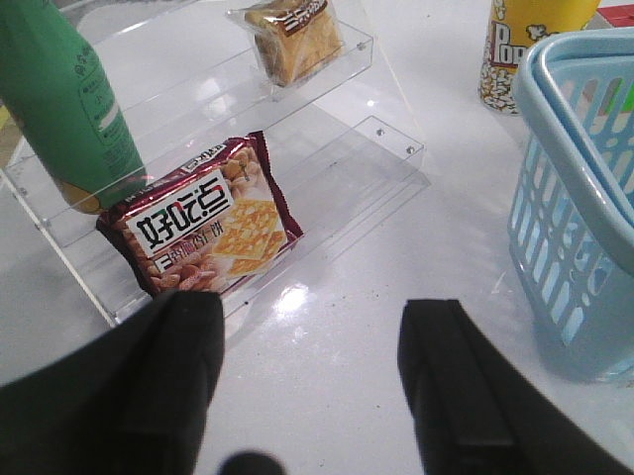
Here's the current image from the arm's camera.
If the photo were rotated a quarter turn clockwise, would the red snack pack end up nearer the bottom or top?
Top.
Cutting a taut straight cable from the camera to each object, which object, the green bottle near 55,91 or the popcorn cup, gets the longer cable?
The popcorn cup.
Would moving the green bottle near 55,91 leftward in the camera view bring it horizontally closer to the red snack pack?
No.
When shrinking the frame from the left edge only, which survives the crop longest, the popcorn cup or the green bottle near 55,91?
The popcorn cup.
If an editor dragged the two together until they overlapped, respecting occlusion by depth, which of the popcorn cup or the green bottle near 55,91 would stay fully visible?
The green bottle.
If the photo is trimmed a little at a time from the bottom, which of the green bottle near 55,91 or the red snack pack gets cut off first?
The red snack pack.
